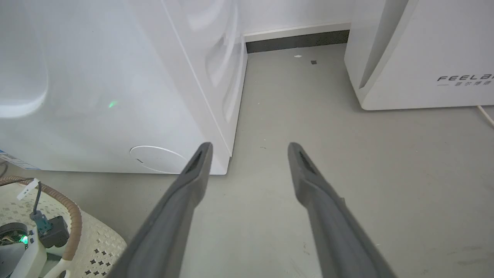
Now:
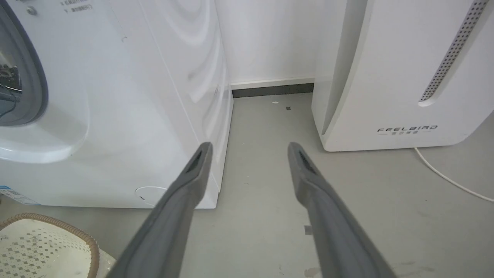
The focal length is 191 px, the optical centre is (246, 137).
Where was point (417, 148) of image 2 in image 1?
[480, 106]
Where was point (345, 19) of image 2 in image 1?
out of view
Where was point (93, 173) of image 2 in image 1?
[76, 129]
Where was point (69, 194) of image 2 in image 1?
[62, 156]
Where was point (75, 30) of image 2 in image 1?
out of view
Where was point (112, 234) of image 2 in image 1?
[112, 201]
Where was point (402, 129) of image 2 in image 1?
[471, 77]
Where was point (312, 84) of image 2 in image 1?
[346, 31]
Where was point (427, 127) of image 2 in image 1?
out of view
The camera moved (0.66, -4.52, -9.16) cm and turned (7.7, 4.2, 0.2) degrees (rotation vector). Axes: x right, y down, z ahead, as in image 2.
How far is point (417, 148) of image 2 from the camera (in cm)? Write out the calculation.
In image 1: (480, 106)
Lens distortion: too large to triangulate
Estimated depth ~ 52.7 cm
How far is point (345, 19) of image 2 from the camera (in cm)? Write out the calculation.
In image 1: out of view, so can't triangulate
Estimated depth ~ 34.3 cm
